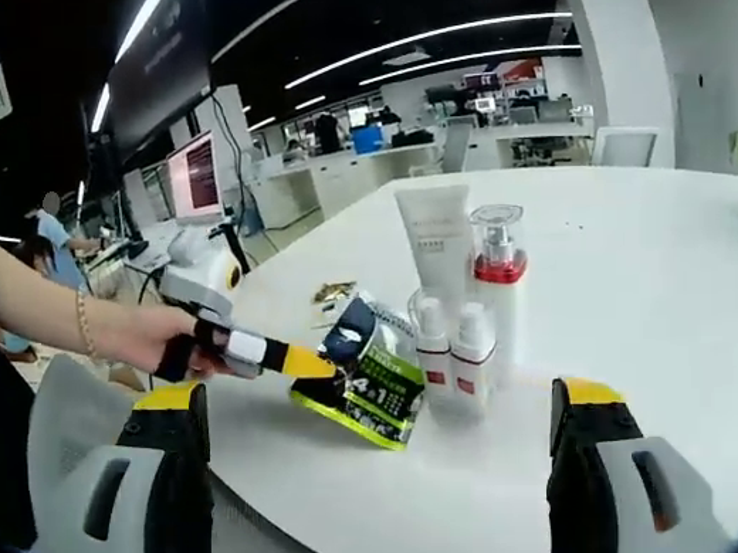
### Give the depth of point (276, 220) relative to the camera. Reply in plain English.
The z-distance from the camera to point (276, 220) is 12.4ft.

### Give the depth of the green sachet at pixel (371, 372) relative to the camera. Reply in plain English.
The z-distance from the camera to the green sachet at pixel (371, 372) is 0.9ft.

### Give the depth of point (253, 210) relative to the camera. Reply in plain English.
The z-distance from the camera to point (253, 210) is 12.6ft.

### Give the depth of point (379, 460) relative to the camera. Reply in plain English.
The z-distance from the camera to point (379, 460) is 0.7ft.

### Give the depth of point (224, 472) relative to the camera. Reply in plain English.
The z-distance from the camera to point (224, 472) is 0.8ft.

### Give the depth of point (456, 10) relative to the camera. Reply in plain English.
The z-distance from the camera to point (456, 10) is 9.6ft.

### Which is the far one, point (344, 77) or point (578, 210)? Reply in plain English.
Comparing point (578, 210) and point (344, 77), the more distant object is point (344, 77).

